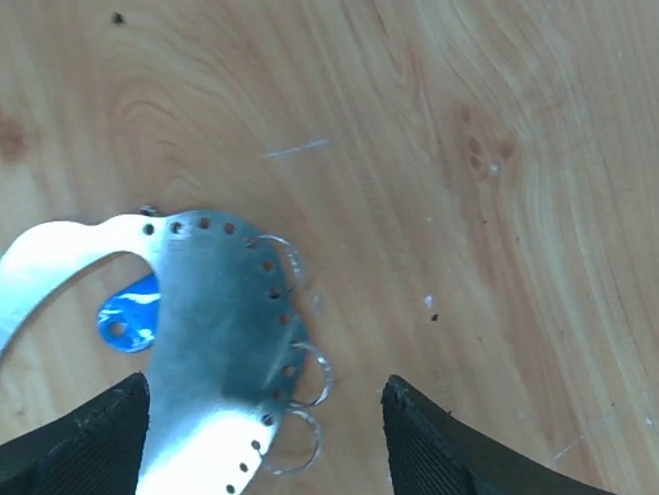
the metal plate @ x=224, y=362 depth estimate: 20.4 centimeters
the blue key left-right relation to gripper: left
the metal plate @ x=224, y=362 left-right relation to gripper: left
